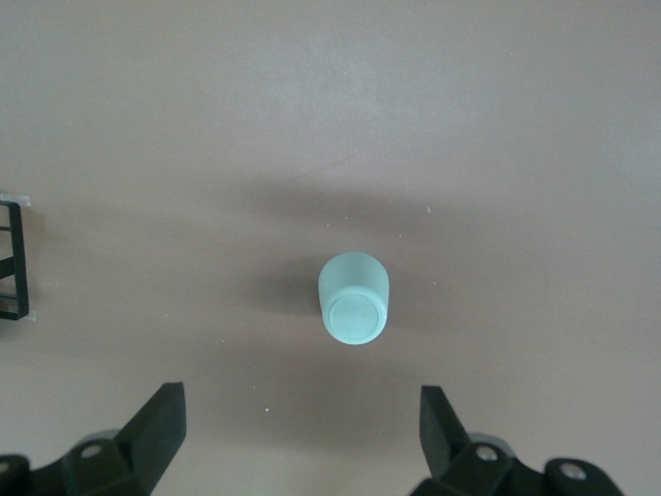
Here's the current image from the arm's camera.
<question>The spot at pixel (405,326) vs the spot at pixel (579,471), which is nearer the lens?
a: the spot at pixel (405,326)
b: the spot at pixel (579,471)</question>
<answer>b</answer>
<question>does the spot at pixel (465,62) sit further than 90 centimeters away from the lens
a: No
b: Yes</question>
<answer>a</answer>
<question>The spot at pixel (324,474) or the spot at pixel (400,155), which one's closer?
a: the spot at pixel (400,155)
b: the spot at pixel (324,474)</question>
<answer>a</answer>
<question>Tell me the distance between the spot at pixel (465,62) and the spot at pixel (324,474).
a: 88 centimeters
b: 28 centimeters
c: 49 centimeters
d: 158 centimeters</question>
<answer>c</answer>
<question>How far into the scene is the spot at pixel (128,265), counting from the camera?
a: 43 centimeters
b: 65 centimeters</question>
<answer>a</answer>
